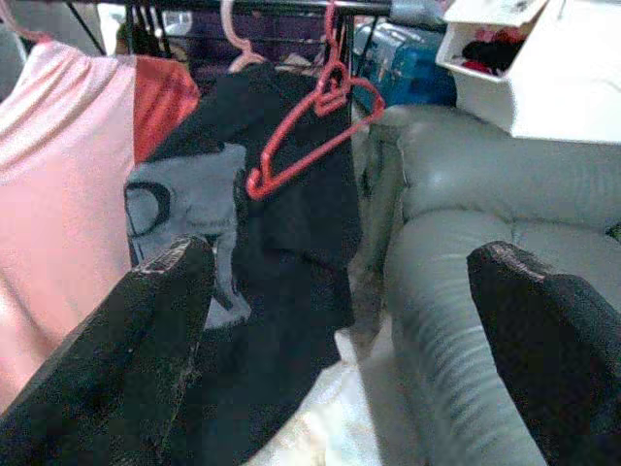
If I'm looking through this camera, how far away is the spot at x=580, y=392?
6.5cm
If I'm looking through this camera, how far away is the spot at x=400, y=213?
88.8cm
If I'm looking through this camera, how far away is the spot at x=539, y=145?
86.4cm
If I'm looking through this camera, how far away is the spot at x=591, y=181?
84.1cm
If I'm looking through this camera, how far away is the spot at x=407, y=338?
71.0cm
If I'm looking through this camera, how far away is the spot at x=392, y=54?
108.0cm
